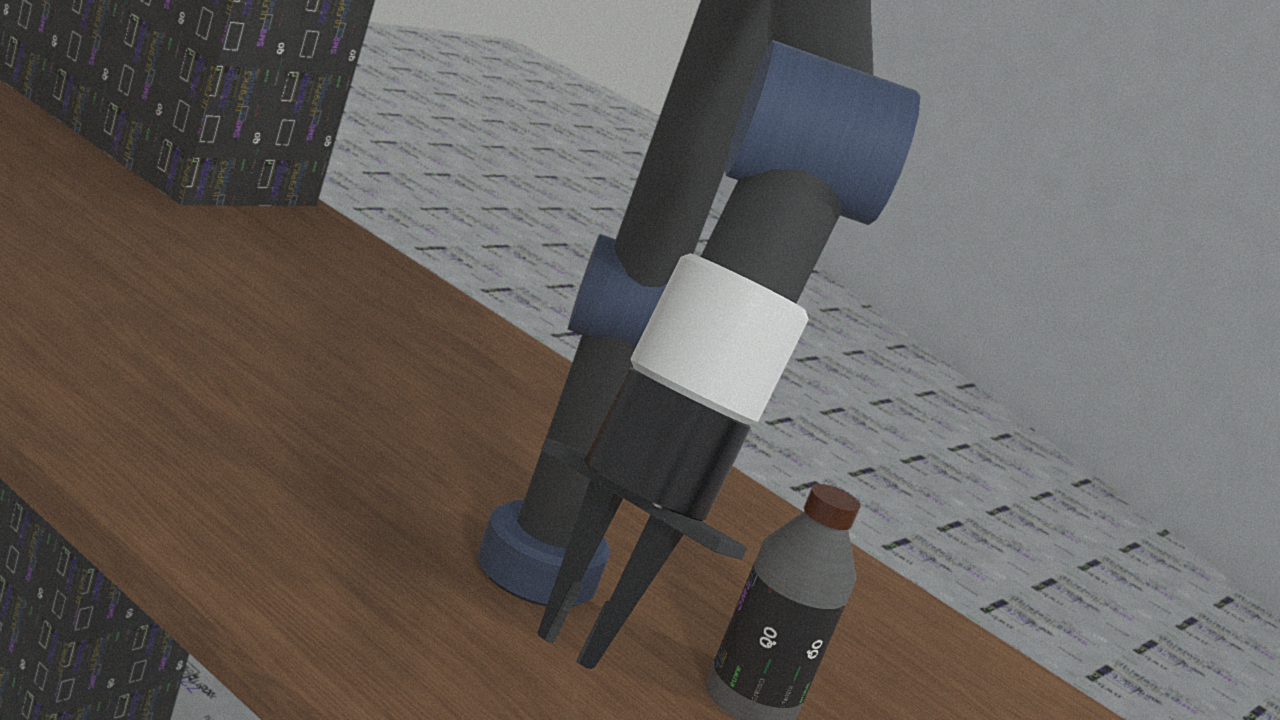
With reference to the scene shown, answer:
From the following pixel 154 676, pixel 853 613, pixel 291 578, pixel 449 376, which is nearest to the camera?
pixel 291 578

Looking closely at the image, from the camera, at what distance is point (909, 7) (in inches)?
194.30

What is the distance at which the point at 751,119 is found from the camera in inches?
26.76

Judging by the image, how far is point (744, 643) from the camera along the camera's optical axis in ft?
3.181

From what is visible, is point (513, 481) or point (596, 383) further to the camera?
point (513, 481)

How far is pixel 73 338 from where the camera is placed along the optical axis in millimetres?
1146

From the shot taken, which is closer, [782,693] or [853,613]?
[782,693]

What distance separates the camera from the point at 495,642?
0.966m

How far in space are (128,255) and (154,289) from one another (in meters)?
0.062

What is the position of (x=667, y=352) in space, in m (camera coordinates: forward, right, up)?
(0.686, 0.011, 0.003)

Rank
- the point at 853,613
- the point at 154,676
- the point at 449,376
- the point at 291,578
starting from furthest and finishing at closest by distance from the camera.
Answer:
the point at 154,676, the point at 449,376, the point at 853,613, the point at 291,578

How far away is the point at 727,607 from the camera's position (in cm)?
110.5

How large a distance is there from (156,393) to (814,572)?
18.19 inches

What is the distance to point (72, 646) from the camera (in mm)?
1614

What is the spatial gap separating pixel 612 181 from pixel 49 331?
417.8cm

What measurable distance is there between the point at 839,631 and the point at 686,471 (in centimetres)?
47.8

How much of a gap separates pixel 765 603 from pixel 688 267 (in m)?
0.324

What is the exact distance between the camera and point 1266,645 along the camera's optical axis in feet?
11.533

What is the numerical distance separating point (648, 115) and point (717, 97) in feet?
18.182

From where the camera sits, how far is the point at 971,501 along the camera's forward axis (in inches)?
146.23

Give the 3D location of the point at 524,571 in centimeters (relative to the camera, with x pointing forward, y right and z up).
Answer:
(101.2, -7.0, -12.8)

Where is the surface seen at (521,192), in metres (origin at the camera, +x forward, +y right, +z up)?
(4.801, -0.340, 0.481)

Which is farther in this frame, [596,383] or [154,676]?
[154,676]
